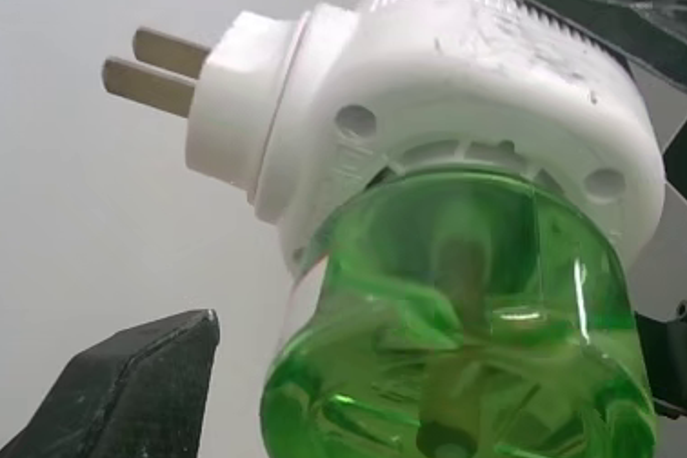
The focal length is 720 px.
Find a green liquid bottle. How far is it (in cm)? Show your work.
Position in the image: (455, 406)
Edge pixels: (289, 310), (655, 418)
Size in pixels = sqrt((655 - 289)**2 + (418 - 310)**2) = 382 px
Actual size ~ 5.0 cm
Distance = focal length * actual size / size in pixels = 720 * 5.0 / 382 = 9.4 cm
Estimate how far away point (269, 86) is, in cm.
10.5
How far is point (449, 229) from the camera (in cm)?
9.6
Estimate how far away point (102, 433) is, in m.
0.067
